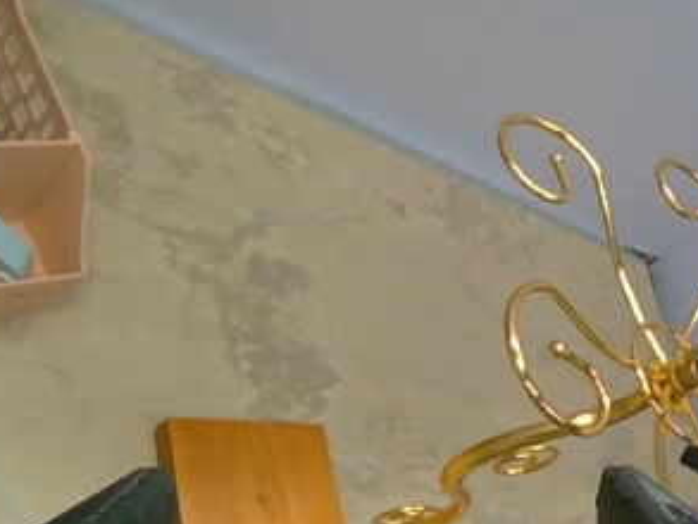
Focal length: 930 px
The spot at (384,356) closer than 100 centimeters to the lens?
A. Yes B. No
A.

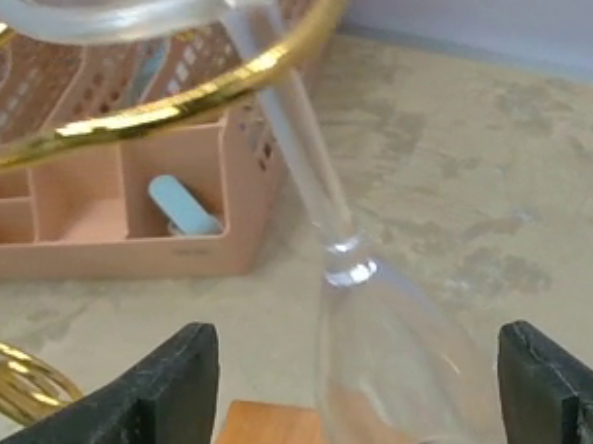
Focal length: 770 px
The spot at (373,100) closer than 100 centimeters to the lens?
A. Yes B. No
A.

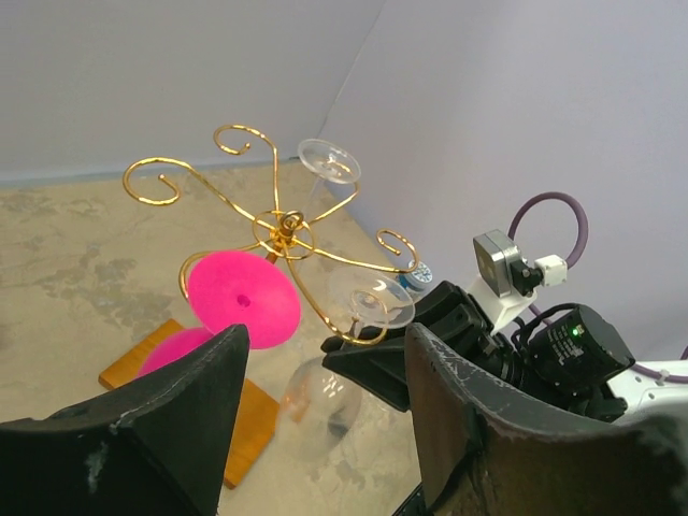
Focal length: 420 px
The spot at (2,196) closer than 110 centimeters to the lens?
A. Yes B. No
A.

